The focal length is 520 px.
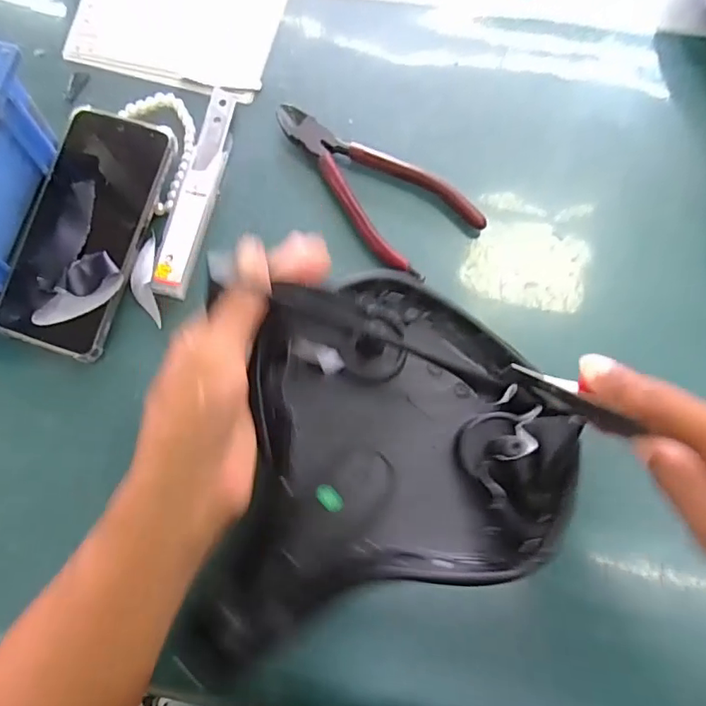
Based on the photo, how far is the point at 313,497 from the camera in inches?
10.82

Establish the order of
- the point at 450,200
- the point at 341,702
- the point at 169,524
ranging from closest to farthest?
the point at 169,524 < the point at 341,702 < the point at 450,200

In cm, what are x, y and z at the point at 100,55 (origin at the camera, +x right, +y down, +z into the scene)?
(-19.3, -22.2, 40.4)

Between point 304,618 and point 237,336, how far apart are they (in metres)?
0.166

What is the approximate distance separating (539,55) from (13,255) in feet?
1.295

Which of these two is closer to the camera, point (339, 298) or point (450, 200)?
point (339, 298)

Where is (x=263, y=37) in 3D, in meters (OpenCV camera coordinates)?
(-0.070, -0.229, 0.416)

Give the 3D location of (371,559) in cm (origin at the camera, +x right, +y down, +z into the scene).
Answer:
(0.9, 10.7, 26.2)

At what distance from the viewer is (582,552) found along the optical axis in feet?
1.276

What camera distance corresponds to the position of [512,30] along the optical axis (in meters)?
0.439

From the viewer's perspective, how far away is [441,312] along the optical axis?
322 mm

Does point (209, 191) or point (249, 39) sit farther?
point (249, 39)

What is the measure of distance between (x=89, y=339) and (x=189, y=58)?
0.224m

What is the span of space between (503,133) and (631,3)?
0.429 ft

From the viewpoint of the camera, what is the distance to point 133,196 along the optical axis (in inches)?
13.80

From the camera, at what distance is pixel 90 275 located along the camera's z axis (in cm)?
33.0

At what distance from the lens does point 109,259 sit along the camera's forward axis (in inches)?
13.15

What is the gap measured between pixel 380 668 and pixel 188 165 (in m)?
0.412

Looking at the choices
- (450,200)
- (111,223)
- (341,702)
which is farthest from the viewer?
(450,200)

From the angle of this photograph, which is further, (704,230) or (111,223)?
(704,230)

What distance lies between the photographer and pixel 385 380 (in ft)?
0.984

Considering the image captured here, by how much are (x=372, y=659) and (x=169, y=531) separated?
279mm

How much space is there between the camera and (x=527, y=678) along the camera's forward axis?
377 mm
